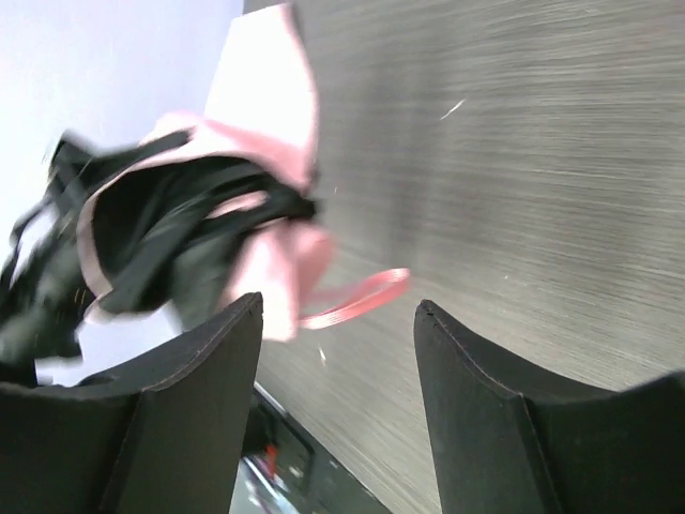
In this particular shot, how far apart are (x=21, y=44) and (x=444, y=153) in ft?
1.84

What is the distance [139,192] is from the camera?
0.24m

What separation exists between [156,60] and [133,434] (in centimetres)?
69.9

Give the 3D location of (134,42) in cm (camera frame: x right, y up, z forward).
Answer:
(-30.6, 31.2, 60.4)

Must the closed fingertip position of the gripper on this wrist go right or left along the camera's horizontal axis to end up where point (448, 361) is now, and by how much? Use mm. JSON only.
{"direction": "right", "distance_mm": 28}

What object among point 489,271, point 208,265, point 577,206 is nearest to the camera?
point 208,265

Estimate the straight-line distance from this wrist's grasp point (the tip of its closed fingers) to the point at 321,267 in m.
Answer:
0.07

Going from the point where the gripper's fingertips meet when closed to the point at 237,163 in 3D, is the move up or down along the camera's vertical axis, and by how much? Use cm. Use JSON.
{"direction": "up", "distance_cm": 6.9}

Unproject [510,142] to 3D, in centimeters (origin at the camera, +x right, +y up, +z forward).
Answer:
(12.4, 8.5, 31.3)

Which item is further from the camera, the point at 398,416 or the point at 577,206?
the point at 398,416

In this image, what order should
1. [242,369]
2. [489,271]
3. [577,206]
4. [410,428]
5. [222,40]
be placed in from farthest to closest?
[222,40], [410,428], [489,271], [577,206], [242,369]

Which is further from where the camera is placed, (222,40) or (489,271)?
(222,40)

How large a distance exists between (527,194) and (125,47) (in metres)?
0.60

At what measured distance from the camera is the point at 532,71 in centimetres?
30.0

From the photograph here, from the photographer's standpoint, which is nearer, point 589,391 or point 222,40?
point 589,391

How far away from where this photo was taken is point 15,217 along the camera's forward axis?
0.58m

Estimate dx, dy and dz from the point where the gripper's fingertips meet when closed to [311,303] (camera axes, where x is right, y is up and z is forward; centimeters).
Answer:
(-1.4, -0.6, 6.5)

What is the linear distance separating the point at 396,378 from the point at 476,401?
0.33 m

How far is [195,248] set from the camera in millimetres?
209

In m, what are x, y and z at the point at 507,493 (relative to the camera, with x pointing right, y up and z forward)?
(0.028, -0.040, 0.071)

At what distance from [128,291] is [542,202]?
0.880 ft

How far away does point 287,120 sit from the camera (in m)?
0.25

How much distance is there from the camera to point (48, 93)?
1.847 ft

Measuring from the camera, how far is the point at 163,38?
0.62 meters

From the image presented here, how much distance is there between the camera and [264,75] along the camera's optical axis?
0.25m

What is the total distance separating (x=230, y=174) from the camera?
0.22m

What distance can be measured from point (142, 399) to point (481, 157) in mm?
318
